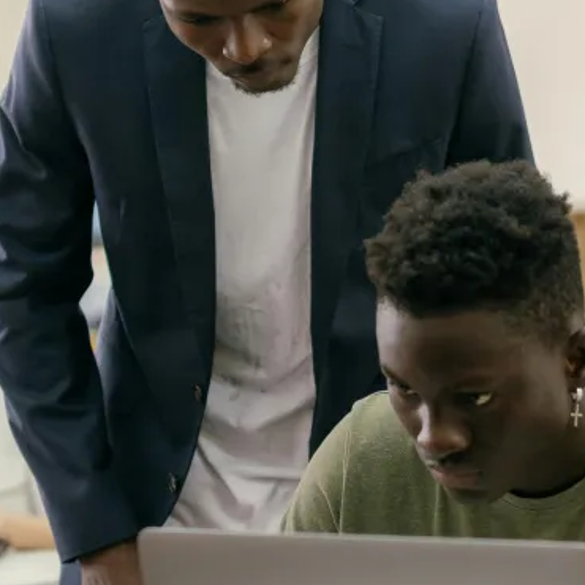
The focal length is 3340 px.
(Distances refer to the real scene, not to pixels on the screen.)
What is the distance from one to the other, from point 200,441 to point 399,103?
442 millimetres

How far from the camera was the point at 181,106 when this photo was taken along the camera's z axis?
10.9 ft

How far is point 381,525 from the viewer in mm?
2760

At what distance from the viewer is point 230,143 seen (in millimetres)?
3388

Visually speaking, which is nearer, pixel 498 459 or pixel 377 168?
pixel 498 459

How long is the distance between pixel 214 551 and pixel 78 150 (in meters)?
1.33

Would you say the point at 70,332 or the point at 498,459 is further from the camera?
the point at 70,332

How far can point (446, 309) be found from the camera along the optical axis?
2408 mm

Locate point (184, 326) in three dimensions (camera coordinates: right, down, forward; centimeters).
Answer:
(-11, 3, 341)

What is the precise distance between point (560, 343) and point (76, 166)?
1.07 metres

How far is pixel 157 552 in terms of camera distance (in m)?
2.20

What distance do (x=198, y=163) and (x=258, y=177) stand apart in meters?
0.08

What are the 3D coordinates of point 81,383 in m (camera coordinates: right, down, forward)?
(-0.22, 0.09, 3.48)

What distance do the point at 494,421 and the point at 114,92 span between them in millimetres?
1003

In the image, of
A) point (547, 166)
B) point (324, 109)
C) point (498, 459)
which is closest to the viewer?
point (498, 459)

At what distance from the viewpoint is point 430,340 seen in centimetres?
240

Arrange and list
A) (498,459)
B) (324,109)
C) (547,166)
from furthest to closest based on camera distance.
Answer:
(547,166)
(324,109)
(498,459)

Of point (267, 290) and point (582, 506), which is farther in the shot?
point (267, 290)

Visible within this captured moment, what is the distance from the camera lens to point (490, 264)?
2417 mm

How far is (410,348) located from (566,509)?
10.2 inches

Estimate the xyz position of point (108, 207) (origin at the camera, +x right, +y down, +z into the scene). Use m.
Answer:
(-0.19, -0.09, 3.40)

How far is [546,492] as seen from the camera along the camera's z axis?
8.60 feet

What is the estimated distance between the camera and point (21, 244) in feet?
11.4
